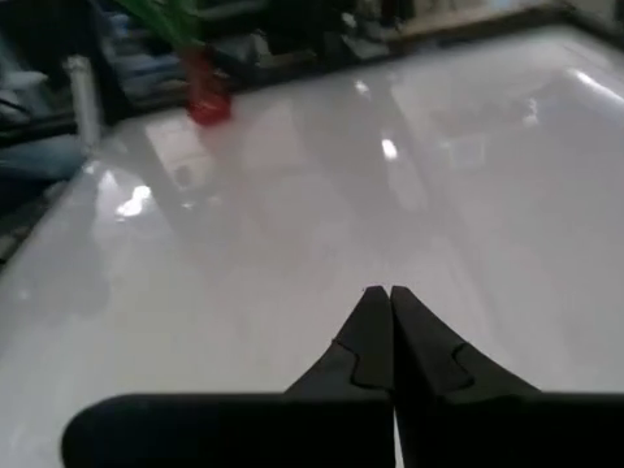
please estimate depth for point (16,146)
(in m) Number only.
0.740
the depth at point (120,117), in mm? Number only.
721
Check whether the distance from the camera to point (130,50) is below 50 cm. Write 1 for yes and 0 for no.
0
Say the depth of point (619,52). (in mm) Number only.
504
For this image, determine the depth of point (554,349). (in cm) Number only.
22.5
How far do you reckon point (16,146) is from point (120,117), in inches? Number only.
7.2
